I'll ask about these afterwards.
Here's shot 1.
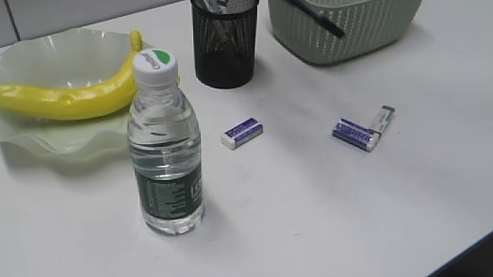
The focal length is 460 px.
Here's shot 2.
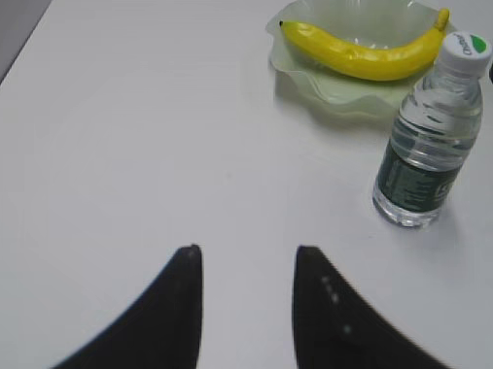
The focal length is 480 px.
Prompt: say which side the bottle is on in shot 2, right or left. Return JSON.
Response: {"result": "right"}

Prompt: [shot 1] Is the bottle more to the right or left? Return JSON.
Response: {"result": "left"}

